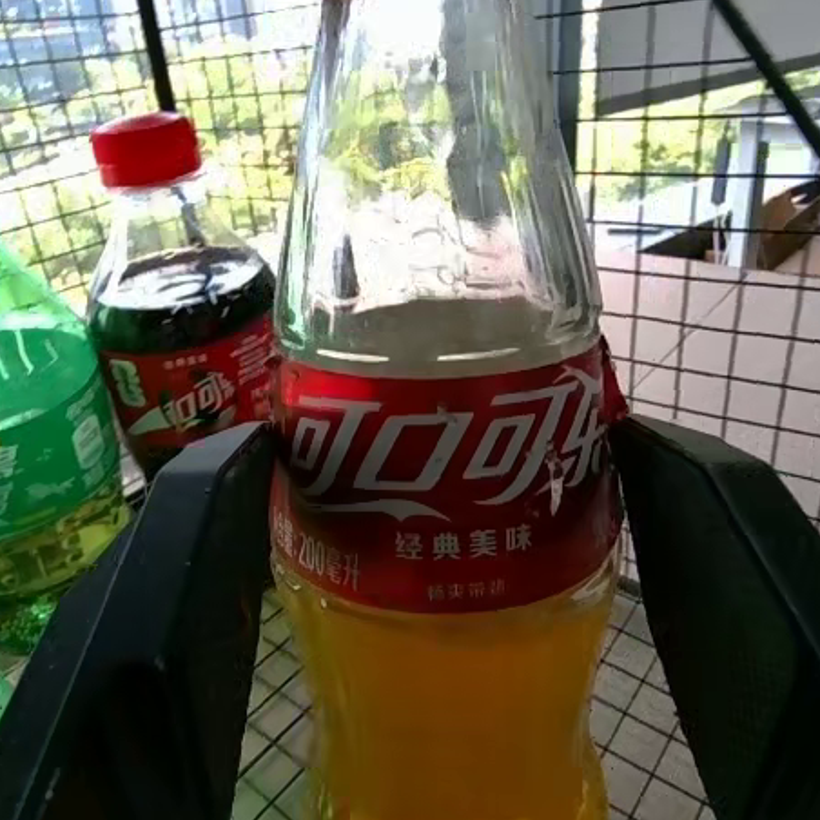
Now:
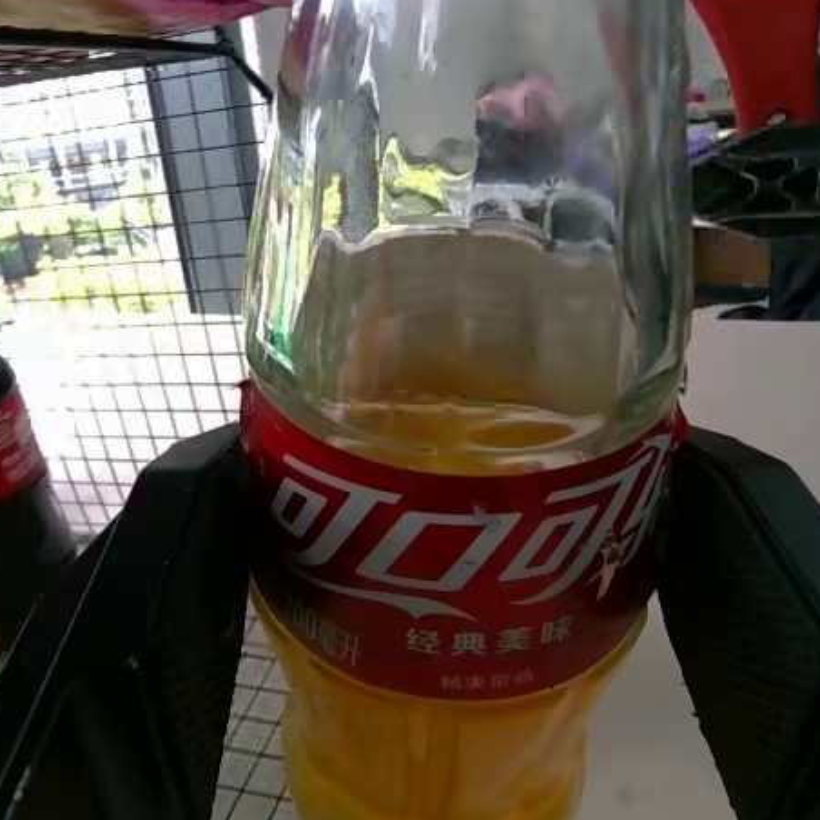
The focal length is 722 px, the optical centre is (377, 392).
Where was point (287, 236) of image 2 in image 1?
moved
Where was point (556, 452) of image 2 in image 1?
moved
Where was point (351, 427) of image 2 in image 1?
moved
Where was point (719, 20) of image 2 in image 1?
out of view
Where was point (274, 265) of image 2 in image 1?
moved
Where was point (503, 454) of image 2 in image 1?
moved
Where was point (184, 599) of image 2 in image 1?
on the gripper
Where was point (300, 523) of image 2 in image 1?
on the gripper
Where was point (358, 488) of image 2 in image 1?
moved
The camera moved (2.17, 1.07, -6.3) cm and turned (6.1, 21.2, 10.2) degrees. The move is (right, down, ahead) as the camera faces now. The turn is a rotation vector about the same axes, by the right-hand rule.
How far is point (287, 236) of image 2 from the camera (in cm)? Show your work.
In image 1: it moved, so can't triangulate
Depth by eye ≈ 7.2 cm
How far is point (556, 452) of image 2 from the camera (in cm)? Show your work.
In image 1: it moved, so can't triangulate
Depth by eye ≈ 6.6 cm
